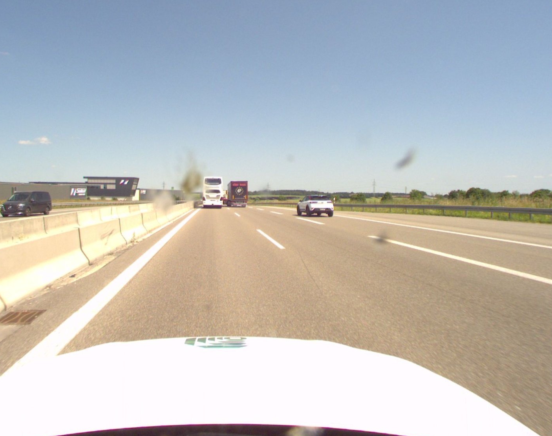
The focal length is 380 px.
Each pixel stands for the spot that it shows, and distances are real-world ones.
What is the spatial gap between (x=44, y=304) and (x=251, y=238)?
8.88m

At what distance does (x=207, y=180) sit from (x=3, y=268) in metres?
41.7

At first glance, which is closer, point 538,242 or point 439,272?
point 439,272

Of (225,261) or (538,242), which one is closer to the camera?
(225,261)

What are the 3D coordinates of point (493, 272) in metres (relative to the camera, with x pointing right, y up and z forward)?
(4.00, -0.98, 8.16)

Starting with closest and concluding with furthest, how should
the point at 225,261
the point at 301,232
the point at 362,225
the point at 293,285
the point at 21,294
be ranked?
the point at 21,294 < the point at 293,285 < the point at 225,261 < the point at 301,232 < the point at 362,225

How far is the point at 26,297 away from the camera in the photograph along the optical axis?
5.23 m

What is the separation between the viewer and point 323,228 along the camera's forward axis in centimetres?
1789

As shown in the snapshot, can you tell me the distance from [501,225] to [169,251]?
1601 cm

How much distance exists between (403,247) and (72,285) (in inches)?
344

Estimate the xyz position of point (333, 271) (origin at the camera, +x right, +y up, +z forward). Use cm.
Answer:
(103, -103, 786)

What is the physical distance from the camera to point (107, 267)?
7.76 m

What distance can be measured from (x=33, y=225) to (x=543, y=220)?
23.4m

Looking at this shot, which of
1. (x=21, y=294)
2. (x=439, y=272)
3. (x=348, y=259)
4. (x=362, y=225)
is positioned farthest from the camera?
(x=362, y=225)

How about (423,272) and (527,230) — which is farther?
(527,230)

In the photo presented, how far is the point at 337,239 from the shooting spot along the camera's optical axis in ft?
44.3

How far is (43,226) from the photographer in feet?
37.0

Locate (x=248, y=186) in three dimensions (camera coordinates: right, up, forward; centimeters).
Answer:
(-450, 467, 5646)

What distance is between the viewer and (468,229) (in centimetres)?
1749

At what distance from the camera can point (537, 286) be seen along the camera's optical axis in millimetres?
7001

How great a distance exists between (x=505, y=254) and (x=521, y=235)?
218 inches

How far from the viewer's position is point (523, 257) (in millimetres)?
10064

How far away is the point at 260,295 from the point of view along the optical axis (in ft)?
19.2
